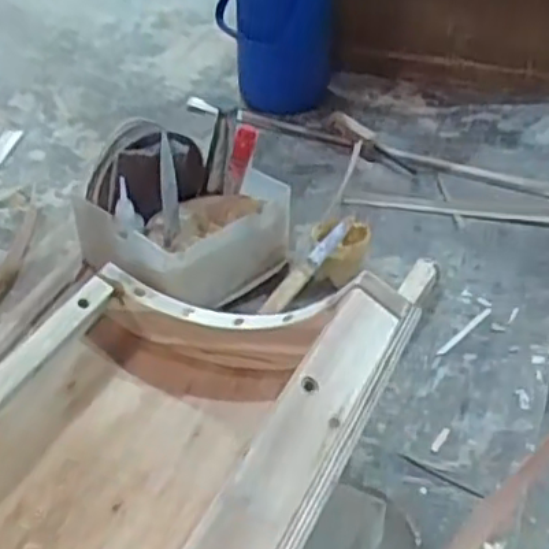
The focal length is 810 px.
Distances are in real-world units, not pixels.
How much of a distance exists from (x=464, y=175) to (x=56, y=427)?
551 millimetres

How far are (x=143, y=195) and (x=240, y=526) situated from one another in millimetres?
403

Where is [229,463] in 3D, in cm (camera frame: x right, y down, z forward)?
(-3.2, 13.5, 57.6)

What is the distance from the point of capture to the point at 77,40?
4.042ft

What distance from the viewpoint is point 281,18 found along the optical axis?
98.6 centimetres

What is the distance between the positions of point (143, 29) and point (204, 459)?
835 millimetres

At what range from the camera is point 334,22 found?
1068 mm

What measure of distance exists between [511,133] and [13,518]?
2.486 feet

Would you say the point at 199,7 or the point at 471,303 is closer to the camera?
the point at 471,303

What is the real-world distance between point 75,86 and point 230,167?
1.383 feet

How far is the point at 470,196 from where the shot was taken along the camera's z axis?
91.1 centimetres

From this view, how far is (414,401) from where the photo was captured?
2.220 feet

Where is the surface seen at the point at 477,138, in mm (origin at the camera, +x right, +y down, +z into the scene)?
(254, -170, 1012)

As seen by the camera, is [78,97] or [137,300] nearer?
[137,300]

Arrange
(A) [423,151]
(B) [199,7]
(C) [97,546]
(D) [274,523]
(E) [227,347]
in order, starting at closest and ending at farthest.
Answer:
(D) [274,523], (C) [97,546], (E) [227,347], (A) [423,151], (B) [199,7]

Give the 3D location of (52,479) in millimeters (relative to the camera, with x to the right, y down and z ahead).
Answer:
(-162, 150, 593)

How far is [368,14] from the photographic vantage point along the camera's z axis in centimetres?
108.6

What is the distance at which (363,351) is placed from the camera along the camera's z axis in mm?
546

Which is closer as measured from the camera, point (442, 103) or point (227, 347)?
point (227, 347)

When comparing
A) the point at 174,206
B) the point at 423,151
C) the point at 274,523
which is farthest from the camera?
the point at 423,151

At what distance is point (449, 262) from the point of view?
824mm

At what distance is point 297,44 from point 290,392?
0.649 metres

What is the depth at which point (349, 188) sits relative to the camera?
910 mm
